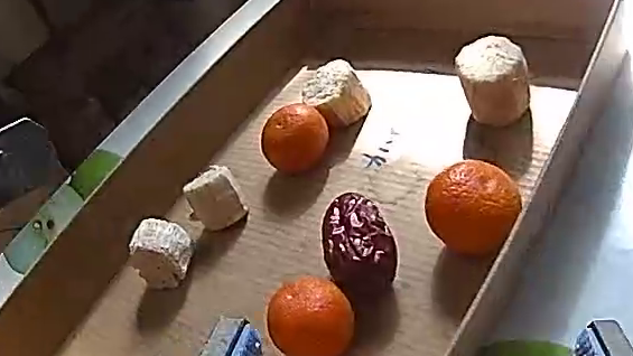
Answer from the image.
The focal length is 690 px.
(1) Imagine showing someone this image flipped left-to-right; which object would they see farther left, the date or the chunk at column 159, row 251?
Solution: the date
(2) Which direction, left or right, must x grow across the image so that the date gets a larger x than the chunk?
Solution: right
